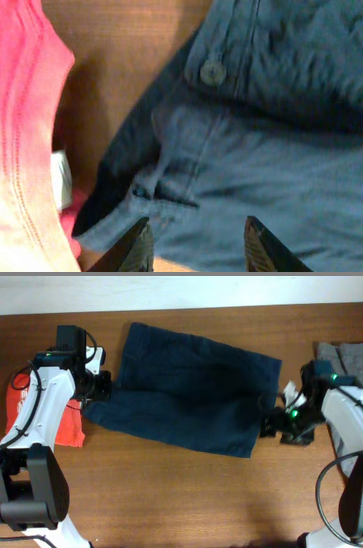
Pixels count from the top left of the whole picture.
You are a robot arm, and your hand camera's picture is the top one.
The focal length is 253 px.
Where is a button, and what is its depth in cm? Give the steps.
Location: (213, 72)
Edge pixels: (200, 68), (225, 77)
Size in pixels = √((225 - 200)² + (77 - 68)²) = 27 px
Physical size ≈ 1.9 cm
Depth = focal length × physical size / size in pixels = 253 × 1.9 / 27 = 17.8 cm
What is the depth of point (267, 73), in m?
0.188
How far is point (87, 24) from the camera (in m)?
0.170
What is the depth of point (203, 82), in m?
0.185
